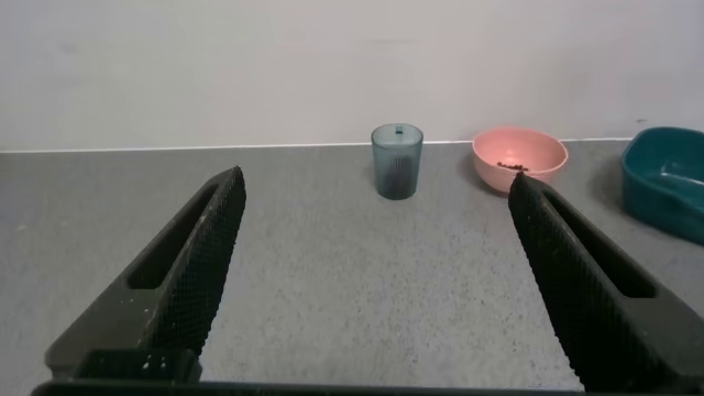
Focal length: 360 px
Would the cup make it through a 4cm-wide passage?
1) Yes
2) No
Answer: 2)
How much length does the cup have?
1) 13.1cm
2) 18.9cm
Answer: 1)
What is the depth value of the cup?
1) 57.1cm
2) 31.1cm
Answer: 1)
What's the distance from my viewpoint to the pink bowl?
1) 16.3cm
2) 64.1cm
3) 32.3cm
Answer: 2)
